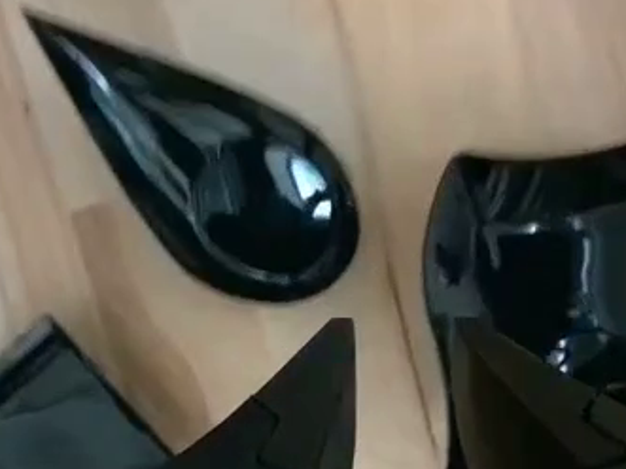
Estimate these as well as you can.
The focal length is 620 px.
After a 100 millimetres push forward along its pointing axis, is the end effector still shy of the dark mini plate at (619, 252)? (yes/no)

No.

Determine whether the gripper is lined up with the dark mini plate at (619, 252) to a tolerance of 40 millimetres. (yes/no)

No.

